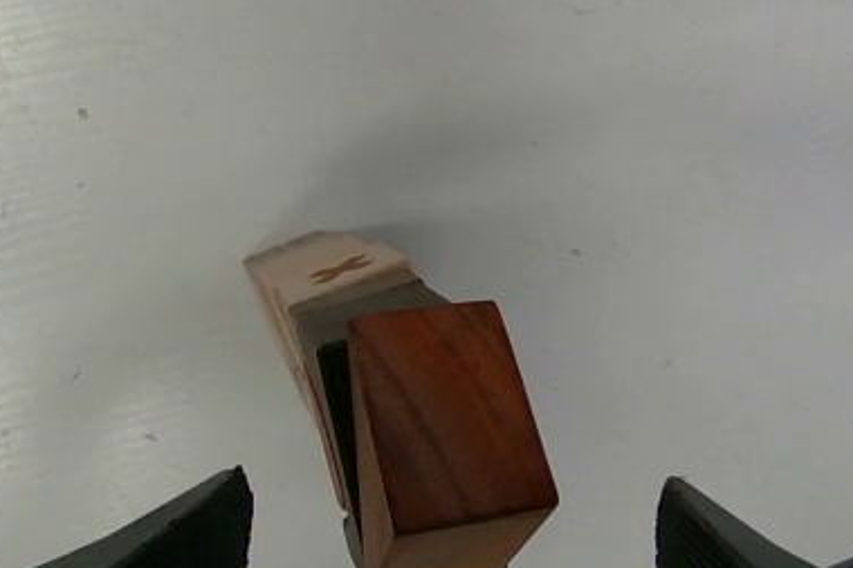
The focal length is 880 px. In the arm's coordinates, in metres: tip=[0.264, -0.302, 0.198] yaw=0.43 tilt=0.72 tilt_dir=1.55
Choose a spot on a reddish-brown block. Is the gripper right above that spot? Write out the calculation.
Reddish-brown block: pixel (450, 432)
Spot straight below the gripper: (447, 483)
Gap right in the image ≈ 0.002 m
Gap up in the image ≈ 0.008 m
Image right, in the arm's axes = (cos(yaw), sin(yaw)) = (cos(0.43), sin(0.43)) = (0.909, 0.417)
Image up, in the arm's axes = (-sin(yaw), cos(yaw)) = (-0.417, 0.909)
Move = gap right × image right + gap up × image up = 0.002 × (0.909, 0.417) + 0.008 × (-0.417, 0.909) = (-0.002, 0.008) m
New position = tip + move = (0.264, -0.302) + (-0.002, 0.008) = (0.262, -0.294) m
Length of the move = √((-0.002)² + 0.008²) = 0.008 m
Lined up (within 0.02 m)? 0.008 < 0.02, so yes
